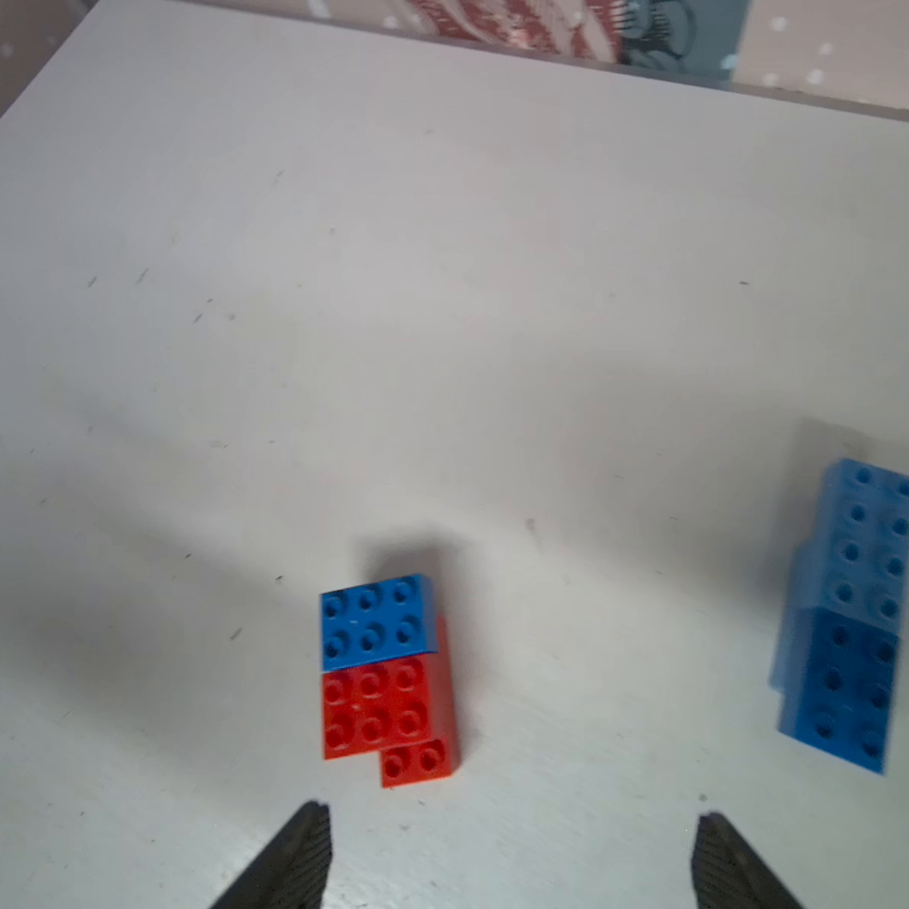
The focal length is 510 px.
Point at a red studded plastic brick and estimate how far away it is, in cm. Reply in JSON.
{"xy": [387, 702], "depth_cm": 20.5}
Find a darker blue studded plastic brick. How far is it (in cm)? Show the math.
Location: (377, 620)
Edge pixels: (322, 632), (434, 611)
Apparent size = sqrt((434 - 322)^2 + (632 - 611)^2) = 114 px
Real size: about 4.8 cm
Depth = focal length * real size / apparent size = 510 * 4.8 / 114 = 21.5 cm
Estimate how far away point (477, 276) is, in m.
0.289
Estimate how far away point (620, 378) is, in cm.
26.6
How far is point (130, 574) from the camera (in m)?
0.278
